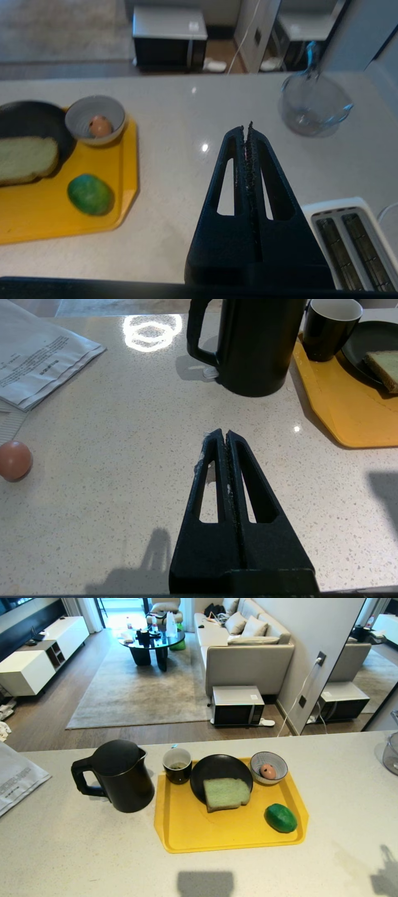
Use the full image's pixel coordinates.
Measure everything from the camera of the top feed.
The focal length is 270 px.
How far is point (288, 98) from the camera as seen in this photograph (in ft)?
2.09

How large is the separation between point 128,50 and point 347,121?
188.2cm

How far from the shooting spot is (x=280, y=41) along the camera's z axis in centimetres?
200.0

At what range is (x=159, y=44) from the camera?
1.91 m

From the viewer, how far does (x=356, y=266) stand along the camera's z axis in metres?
0.36

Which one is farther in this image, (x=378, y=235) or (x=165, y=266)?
(x=165, y=266)

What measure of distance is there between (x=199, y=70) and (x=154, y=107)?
1515 millimetres

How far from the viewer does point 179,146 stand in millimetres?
604

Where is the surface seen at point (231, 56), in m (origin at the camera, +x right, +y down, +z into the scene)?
(0.273, -0.783, 2.244)

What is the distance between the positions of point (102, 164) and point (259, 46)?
1.59m

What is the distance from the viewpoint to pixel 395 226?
1.728 ft

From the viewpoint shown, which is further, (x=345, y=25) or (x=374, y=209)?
(x=345, y=25)

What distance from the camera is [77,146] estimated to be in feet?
1.93

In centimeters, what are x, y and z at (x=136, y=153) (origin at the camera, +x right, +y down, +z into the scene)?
(-12.9, 0.9, 56.8)

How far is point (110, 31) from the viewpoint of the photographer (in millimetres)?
2287

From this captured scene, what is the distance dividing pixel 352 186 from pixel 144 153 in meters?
0.47

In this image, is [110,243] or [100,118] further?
[100,118]
